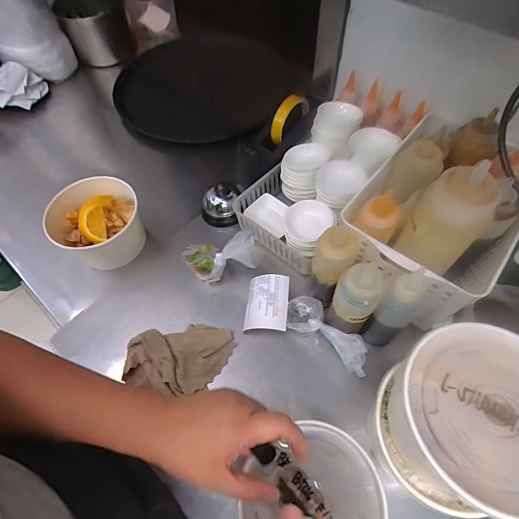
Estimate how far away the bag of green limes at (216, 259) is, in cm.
49.6
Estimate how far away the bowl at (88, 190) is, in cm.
55.0
